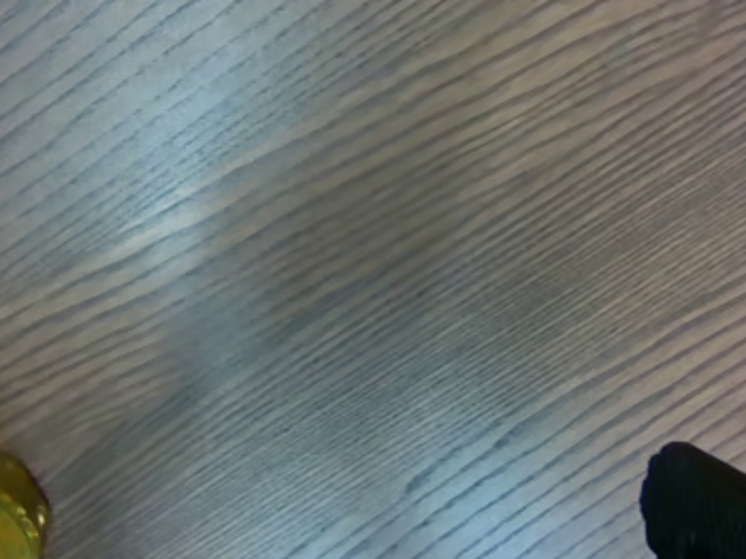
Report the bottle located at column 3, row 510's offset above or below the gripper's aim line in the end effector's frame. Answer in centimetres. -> 15.0 centimetres down
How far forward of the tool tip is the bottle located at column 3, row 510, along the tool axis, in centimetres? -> 13.0 centimetres
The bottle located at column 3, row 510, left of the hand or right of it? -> Left
